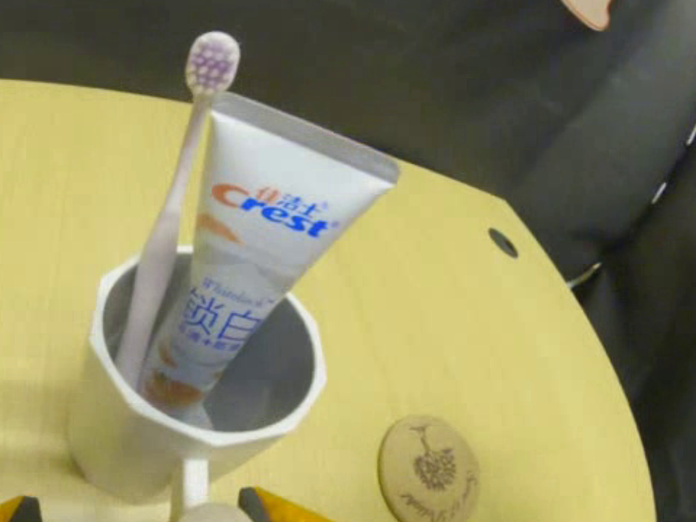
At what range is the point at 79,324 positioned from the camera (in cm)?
22.0

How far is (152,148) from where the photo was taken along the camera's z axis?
15.99 inches

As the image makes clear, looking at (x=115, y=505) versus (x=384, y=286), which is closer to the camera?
(x=115, y=505)

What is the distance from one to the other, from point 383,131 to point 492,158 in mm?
223

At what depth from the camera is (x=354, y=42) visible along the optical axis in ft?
1.800

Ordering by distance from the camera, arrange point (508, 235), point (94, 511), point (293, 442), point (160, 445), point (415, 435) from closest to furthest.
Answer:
1. point (160, 445)
2. point (94, 511)
3. point (293, 442)
4. point (415, 435)
5. point (508, 235)

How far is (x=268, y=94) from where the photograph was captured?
56.4 cm

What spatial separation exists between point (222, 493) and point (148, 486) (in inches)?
2.54

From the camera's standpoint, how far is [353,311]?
36.4 centimetres

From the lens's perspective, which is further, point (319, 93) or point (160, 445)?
point (319, 93)

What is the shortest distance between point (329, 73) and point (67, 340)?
0.505 meters

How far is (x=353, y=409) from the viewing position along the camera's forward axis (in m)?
0.287

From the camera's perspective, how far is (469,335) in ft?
1.440

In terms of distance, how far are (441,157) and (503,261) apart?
0.706 feet

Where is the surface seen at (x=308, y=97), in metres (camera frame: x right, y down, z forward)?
(-0.035, -0.242, 0.586)

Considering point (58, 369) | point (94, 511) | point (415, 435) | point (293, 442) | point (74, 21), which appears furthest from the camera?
point (74, 21)

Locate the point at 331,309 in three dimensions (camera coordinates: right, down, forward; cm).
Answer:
(-1.2, 4.1, 35.1)

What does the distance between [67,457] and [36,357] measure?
6.5cm

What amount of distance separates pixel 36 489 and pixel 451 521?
0.255 m

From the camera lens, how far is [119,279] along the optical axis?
0.424 ft

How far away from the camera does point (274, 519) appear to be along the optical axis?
119mm

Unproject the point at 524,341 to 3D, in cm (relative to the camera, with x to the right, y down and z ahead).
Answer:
(21.1, 9.1, 50.3)

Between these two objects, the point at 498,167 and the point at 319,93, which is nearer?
the point at 319,93
